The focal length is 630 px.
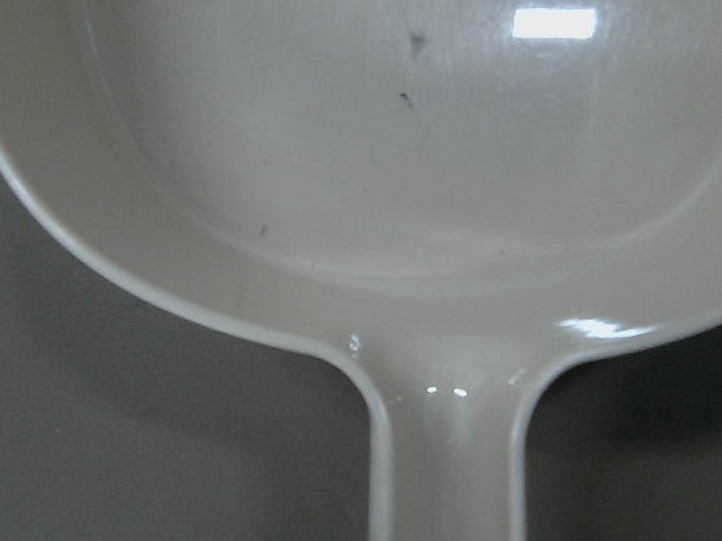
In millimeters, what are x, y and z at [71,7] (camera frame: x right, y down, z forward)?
(-79, -72, 179)

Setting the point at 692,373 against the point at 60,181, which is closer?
the point at 60,181

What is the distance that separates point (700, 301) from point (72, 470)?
0.588 ft

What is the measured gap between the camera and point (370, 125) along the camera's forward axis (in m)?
0.180

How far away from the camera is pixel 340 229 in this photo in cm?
17.6

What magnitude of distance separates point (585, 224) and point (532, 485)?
8.0 cm

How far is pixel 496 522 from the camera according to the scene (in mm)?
130

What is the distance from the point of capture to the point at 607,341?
13.7 centimetres

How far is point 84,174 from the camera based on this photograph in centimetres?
15.9

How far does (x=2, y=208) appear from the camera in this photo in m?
0.194

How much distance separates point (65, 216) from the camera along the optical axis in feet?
0.469

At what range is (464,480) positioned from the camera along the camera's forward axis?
0.438 ft

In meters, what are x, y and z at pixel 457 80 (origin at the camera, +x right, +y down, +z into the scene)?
(0.027, -0.053, 0.179)

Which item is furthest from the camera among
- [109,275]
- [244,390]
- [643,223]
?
[244,390]

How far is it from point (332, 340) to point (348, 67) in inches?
3.28

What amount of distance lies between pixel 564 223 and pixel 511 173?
0.067 feet

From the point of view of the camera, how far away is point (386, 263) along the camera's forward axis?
17.2 cm

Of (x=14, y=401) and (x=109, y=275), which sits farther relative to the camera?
(x=14, y=401)

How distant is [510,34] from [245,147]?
8.1cm

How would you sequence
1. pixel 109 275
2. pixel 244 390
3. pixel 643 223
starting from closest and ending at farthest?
pixel 109 275 < pixel 643 223 < pixel 244 390

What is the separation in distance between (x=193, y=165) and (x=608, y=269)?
116mm

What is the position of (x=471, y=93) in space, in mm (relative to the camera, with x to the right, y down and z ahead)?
(31, -50, 178)

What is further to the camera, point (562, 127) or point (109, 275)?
point (562, 127)
